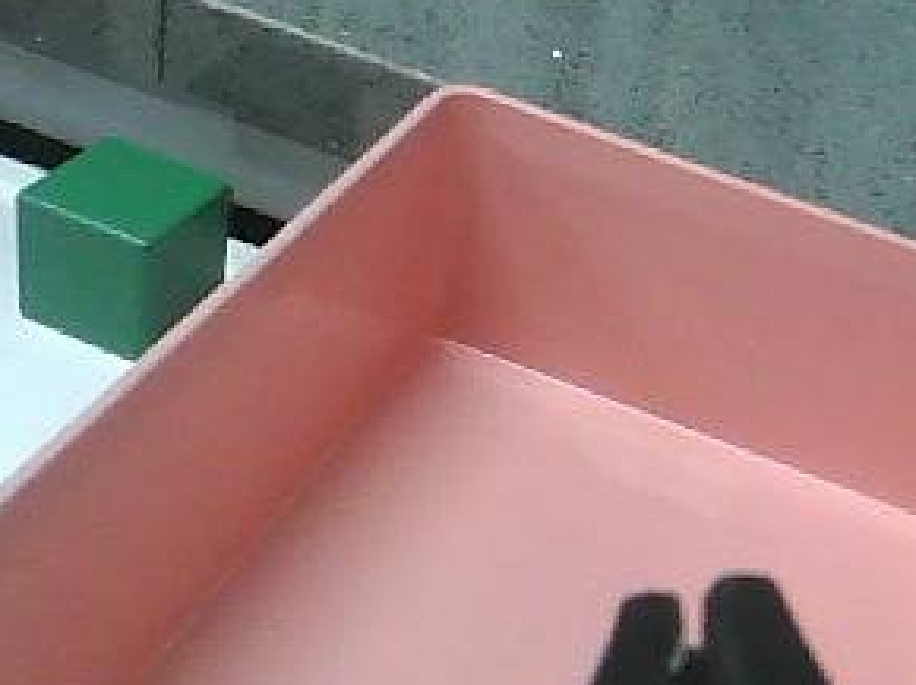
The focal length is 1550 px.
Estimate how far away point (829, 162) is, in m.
0.552
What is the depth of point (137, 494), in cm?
38.4
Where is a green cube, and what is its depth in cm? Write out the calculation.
Location: (118, 228)
Endpoints: (79, 335), (152, 153)
Size in the image = √((152 - 79)² + (335 - 153)²) = 196 px
Physical size ≈ 6.6 cm
Depth = focal length · physical size / size in the image = 1550 · 6.6 / 196 = 52.2 cm
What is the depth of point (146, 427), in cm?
37.7
